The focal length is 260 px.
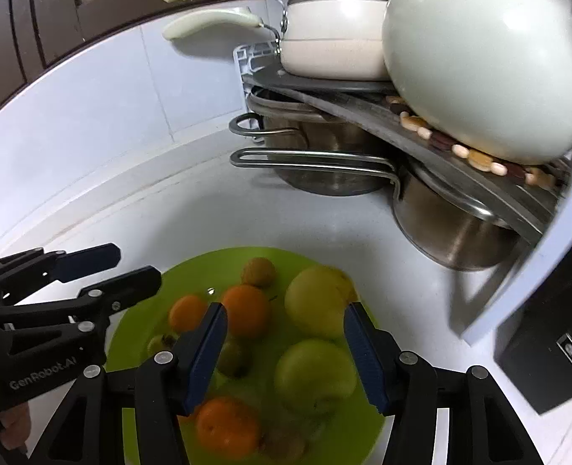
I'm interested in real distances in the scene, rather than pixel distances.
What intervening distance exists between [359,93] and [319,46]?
6.2cm

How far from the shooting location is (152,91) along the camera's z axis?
29.7 cm

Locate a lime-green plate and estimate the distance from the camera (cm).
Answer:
(147,310), 19.8 cm

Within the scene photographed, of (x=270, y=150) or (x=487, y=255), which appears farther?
(x=270, y=150)

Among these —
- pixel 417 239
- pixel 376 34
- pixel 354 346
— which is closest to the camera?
pixel 354 346

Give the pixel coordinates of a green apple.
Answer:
(315,375)

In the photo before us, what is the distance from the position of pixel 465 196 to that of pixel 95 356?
0.241 m

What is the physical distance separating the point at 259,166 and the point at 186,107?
0.206m

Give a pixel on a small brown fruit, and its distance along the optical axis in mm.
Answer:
[259,272], 202 mm

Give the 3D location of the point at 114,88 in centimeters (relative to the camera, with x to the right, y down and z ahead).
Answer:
(-24.0, -20.3, 26.4)

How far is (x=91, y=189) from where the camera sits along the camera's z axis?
0.319 metres

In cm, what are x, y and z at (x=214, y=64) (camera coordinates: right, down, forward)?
(-10.6, -24.8, 31.4)

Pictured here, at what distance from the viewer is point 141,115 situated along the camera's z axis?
1.022 feet

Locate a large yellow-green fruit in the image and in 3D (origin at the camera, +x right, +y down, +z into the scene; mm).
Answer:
[317,299], at (20, 41, 155)

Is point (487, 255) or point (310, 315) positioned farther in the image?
point (487, 255)

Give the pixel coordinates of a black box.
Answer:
(568, 344)

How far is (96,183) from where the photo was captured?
32.2cm

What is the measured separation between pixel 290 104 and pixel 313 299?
0.179m

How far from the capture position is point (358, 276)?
0.224 m

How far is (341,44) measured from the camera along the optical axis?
0.601 feet

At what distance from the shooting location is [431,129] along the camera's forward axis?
0.443 feet

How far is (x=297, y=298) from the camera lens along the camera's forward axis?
159mm
